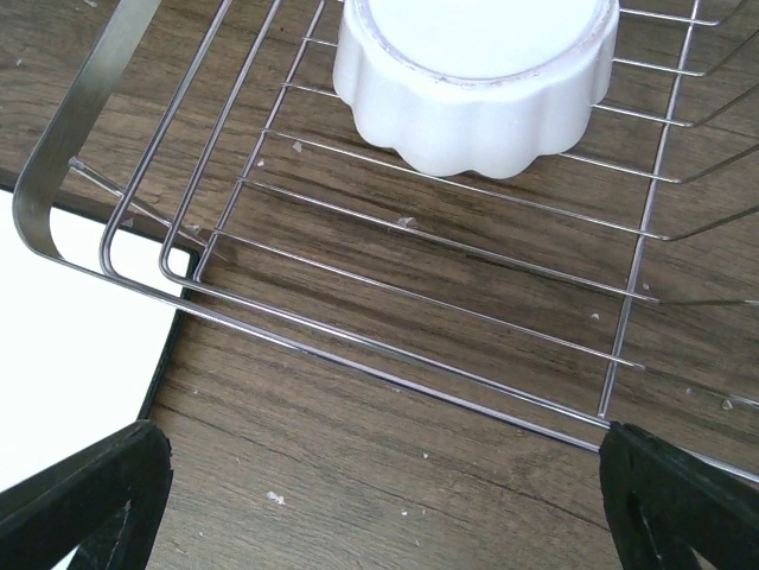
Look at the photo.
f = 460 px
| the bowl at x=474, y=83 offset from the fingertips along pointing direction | 13cm. |
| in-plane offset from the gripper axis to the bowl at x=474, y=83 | Right by 4cm, then up by 7cm. |
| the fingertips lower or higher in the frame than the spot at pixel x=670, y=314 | Lower. |
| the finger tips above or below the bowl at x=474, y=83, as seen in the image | Below. |
